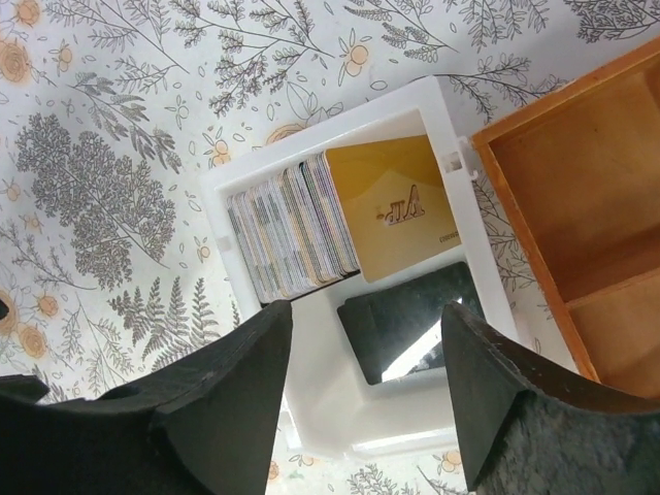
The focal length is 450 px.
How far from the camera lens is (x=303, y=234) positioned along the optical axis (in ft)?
0.662

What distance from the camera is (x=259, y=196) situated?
0.680 feet

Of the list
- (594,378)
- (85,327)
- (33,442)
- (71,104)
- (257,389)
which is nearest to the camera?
(33,442)

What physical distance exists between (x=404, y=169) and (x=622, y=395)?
0.532ft

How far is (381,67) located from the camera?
0.254 m

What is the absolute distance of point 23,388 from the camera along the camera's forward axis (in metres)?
0.207

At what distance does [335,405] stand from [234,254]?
0.117 m

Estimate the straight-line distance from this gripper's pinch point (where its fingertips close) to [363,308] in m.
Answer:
0.125

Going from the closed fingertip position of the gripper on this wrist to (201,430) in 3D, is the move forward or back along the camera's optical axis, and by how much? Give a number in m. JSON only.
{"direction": "back", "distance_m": 0.075}

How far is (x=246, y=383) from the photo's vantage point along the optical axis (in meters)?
0.098

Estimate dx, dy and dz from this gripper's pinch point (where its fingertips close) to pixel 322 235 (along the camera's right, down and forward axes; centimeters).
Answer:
(-1.5, -2.5, 5.0)

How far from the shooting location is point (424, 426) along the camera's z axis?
9.17 inches

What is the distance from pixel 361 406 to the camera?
0.898 ft

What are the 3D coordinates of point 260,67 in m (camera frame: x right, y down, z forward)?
(-0.042, -0.111, 0.281)

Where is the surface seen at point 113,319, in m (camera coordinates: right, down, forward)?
(-0.164, 0.055, 0.354)

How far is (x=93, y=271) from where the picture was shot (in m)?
0.355

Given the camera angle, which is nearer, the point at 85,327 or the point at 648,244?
the point at 648,244

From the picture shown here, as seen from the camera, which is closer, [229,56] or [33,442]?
[33,442]

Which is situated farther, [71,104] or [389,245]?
[71,104]

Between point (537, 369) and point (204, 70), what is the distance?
280 millimetres

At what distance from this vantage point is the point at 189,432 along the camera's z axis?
0.068 m

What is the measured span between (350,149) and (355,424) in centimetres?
15.8

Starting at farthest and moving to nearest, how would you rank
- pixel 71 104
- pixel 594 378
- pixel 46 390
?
pixel 71 104
pixel 46 390
pixel 594 378

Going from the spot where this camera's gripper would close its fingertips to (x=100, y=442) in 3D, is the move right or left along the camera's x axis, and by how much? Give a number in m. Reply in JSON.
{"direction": "left", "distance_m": 0.038}

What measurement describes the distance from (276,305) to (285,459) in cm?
22.4

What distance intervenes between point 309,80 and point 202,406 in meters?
0.233

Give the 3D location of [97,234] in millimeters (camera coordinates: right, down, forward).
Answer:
(-173, -10, 348)
